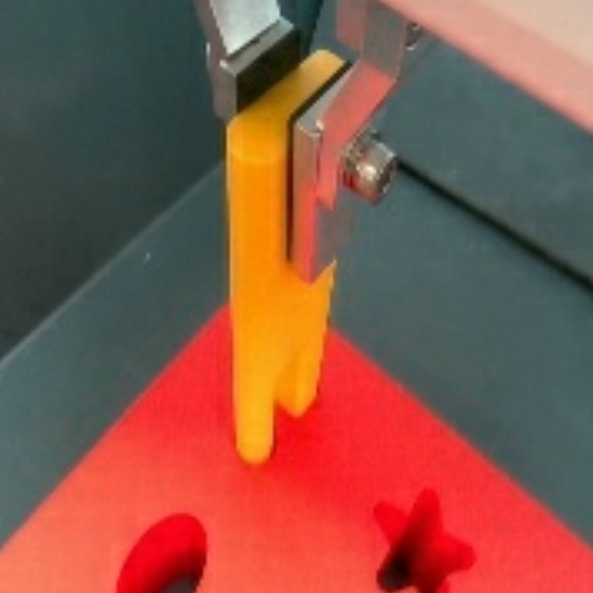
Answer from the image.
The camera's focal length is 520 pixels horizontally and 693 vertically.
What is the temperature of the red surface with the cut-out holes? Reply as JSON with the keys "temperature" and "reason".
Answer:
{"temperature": null, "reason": "A photo can't show how warm or cold the surface is, so I can't tell."}
What distance separates the red block at (278,538) from the camera?
Answer:
18.9 centimetres
camera to the prongs at (268,404) distance pls
Answer:
18.3 centimetres
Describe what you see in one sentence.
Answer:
My gripper is holding an upright yellow-orange piece with a notched lower end over a red surface that has a rounded hole and a star-like hole, with dark grey surroundings behind it.
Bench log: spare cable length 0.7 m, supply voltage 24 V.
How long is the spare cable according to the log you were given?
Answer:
The spare cable is 0.7 m long.
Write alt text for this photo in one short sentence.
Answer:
Metal gripper jaws hold a yellow-orange piece above a red board with shaped holes.
